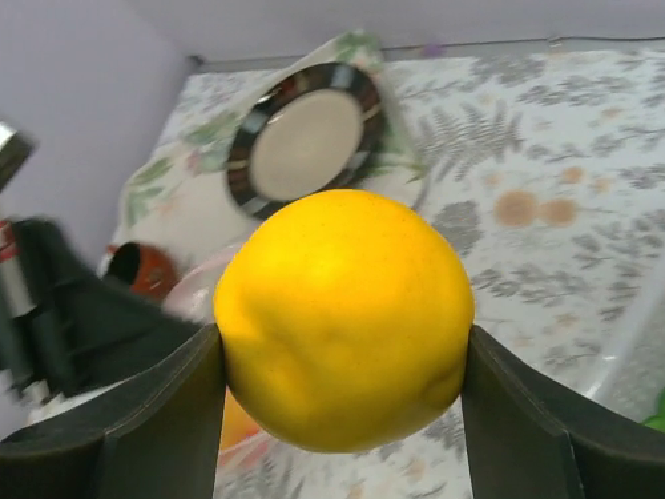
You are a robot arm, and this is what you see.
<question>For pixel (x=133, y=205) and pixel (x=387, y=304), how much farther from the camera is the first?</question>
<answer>Approximately 702mm</answer>
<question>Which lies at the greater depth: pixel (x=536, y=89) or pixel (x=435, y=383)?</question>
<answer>Pixel (x=536, y=89)</answer>
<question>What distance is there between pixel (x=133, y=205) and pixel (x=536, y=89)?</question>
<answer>Approximately 596mm</answer>
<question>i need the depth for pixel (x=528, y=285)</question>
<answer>Approximately 453mm</answer>
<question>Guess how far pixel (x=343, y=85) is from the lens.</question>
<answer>Approximately 645mm</answer>
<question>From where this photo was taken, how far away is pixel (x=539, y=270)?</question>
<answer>Approximately 454mm</answer>
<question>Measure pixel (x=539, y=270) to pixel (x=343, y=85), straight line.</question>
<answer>Approximately 336mm</answer>
